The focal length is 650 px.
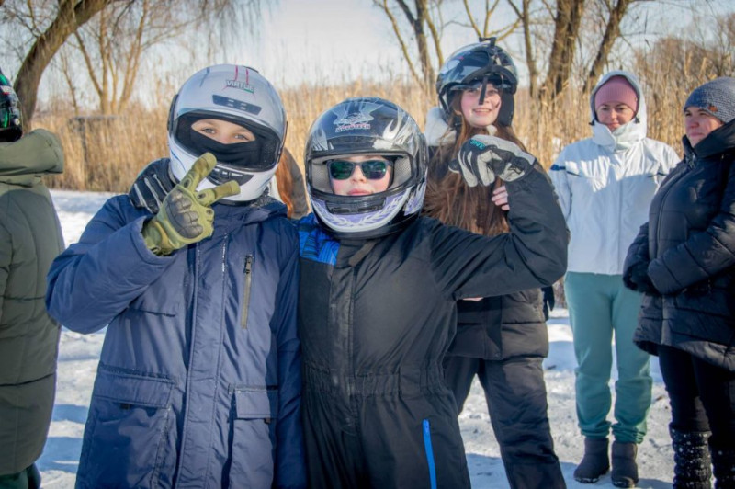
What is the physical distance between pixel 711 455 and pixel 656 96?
4.67 metres

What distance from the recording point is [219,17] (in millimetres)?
9430

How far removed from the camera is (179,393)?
1678mm

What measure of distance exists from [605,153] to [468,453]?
1.86 metres

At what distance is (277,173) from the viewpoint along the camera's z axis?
3920 millimetres

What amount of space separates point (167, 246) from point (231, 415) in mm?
476

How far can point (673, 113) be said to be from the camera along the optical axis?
247 inches

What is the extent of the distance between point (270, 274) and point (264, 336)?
183 mm

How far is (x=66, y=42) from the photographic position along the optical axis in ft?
34.3

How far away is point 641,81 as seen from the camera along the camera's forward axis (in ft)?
23.2

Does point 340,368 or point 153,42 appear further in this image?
point 153,42

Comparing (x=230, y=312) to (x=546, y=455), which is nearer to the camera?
(x=230, y=312)

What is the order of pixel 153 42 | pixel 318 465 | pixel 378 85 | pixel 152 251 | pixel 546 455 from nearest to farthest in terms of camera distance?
pixel 152 251
pixel 318 465
pixel 546 455
pixel 378 85
pixel 153 42

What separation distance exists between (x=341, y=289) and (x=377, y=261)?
0.48 ft

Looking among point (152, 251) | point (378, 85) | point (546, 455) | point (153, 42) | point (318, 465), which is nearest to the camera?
point (152, 251)

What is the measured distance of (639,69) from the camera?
7277mm

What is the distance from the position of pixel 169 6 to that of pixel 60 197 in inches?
144

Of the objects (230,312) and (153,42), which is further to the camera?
(153,42)

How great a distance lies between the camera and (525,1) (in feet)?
39.0

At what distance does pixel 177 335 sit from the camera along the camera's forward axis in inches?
68.0

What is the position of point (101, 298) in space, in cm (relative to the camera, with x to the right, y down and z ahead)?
(-67, 13, 162)

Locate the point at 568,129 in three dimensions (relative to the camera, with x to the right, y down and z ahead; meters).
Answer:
(2.06, -1.18, 6.65)

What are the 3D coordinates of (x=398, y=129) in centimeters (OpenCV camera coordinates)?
(10, -39, 217)
